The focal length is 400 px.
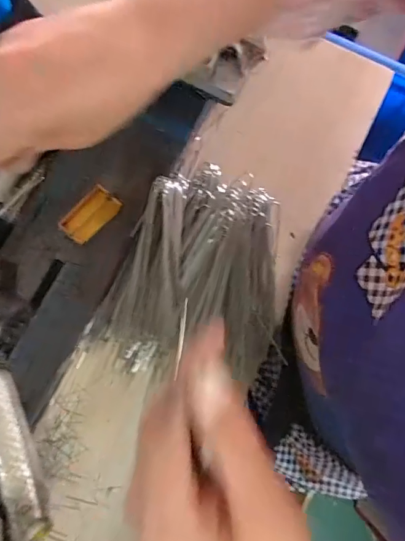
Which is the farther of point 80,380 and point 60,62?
point 80,380

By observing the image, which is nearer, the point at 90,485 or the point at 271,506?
the point at 271,506

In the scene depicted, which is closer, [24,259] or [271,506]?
[271,506]

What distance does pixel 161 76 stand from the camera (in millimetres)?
213

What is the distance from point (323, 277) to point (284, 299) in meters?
0.108

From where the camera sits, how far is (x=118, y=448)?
0.385 meters

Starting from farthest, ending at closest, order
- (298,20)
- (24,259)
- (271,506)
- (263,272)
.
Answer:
1. (263,272)
2. (24,259)
3. (298,20)
4. (271,506)

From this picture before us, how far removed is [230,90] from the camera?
35.1 centimetres

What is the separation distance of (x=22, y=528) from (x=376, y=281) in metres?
0.220

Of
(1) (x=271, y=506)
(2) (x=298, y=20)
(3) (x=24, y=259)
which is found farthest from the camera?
(3) (x=24, y=259)

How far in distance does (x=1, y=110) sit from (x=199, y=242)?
19.4 centimetres

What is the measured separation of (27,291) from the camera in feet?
1.139

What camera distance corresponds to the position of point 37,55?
0.187 m

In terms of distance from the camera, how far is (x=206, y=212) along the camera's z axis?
36.7cm

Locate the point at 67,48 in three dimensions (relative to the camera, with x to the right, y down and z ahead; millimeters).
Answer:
(-67, -111, 190)

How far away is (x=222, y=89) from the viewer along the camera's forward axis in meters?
0.351

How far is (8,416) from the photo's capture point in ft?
0.684

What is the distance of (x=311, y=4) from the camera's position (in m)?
0.221

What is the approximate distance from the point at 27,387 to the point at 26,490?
19.9 centimetres

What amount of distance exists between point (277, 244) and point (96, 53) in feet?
0.892

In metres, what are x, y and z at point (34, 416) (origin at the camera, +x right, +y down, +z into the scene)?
(-0.156, 0.133, 0.377)

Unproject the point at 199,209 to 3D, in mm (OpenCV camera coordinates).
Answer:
(-4, -57, 369)

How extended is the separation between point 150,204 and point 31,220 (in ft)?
0.385
